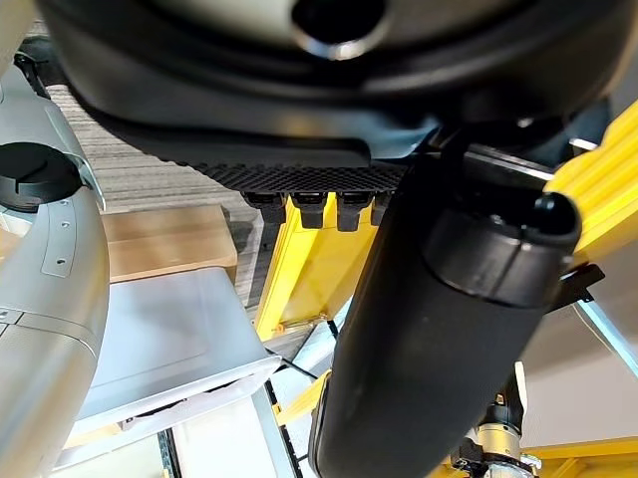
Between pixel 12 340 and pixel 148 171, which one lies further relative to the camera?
pixel 148 171

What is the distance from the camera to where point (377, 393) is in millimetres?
76

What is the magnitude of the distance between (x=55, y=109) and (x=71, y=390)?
0.369m

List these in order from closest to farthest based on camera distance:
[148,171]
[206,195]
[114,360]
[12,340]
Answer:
1. [12,340]
2. [114,360]
3. [148,171]
4. [206,195]

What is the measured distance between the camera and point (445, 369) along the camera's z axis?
6.8cm

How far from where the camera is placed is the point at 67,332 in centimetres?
24.4

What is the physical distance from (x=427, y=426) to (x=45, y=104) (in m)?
0.561

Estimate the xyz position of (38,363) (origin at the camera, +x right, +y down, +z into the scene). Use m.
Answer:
(-0.219, 0.086, 0.222)

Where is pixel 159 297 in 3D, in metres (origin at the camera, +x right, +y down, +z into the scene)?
(-0.409, 0.114, 0.717)

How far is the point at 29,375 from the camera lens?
21.5 centimetres

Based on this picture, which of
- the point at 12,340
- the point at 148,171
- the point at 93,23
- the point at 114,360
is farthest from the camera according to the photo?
the point at 148,171

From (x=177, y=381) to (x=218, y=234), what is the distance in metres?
0.389

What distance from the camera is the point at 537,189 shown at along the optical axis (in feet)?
0.181

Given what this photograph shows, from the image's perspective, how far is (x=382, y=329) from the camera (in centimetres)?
7.0

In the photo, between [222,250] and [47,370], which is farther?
[222,250]

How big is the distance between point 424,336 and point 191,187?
2.791 feet

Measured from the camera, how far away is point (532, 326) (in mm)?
62

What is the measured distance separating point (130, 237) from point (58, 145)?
0.465 meters

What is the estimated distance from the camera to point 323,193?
0.137m

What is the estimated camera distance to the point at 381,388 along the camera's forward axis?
75 mm

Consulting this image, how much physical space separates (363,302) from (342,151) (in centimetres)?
3.8

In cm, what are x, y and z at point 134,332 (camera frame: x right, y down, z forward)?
(-42.8, 17.9, 65.1)

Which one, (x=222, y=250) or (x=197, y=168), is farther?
(x=222, y=250)
